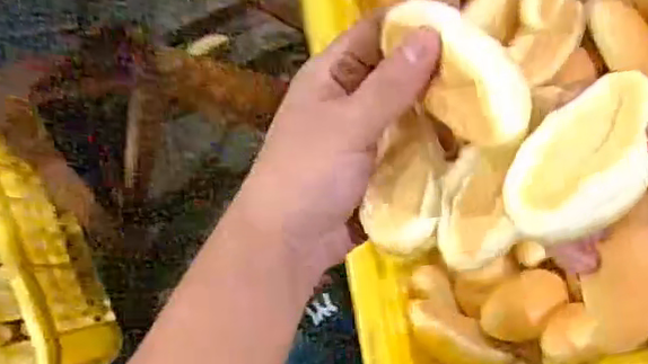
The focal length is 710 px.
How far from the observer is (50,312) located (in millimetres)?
997

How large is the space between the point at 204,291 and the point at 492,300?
262 millimetres

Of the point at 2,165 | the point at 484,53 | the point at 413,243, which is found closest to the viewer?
the point at 484,53

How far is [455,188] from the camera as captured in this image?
317 millimetres

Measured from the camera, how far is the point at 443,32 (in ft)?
0.976

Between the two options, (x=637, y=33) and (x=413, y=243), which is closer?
(x=413, y=243)

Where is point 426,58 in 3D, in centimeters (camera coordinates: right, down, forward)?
(4.4, -5.3, 30.1)

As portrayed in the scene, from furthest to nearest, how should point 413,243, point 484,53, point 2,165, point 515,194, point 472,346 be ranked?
point 2,165 > point 472,346 > point 413,243 > point 484,53 > point 515,194

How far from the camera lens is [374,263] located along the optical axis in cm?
45.9

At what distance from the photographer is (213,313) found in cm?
32.8

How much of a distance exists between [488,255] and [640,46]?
0.984ft

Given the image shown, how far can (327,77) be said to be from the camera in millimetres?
334

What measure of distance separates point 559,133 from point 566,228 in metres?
0.044

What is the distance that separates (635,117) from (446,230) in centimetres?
9.7

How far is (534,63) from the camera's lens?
1.725ft

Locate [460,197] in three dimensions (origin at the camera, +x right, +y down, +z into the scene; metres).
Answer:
(0.062, 0.007, 0.316)

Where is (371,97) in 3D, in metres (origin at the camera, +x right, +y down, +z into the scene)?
(0.022, -0.037, 0.314)

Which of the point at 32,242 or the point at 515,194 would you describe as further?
the point at 32,242

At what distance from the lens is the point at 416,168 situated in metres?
0.324

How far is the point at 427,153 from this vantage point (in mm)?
325

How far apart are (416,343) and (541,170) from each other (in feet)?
0.921

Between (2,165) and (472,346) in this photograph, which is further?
(2,165)

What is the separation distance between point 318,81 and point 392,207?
0.222 ft
